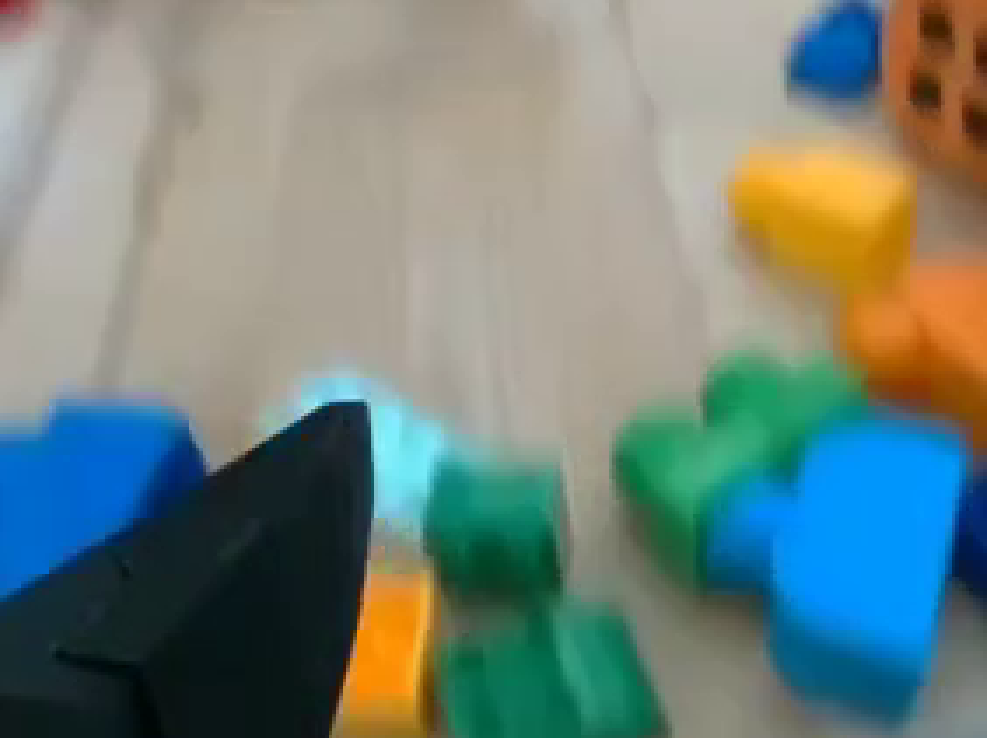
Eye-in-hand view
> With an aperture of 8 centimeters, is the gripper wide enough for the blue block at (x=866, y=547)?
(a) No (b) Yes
(b)
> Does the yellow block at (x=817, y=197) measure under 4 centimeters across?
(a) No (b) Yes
(a)
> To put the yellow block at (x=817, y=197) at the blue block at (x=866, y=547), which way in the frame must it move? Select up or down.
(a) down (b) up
(a)
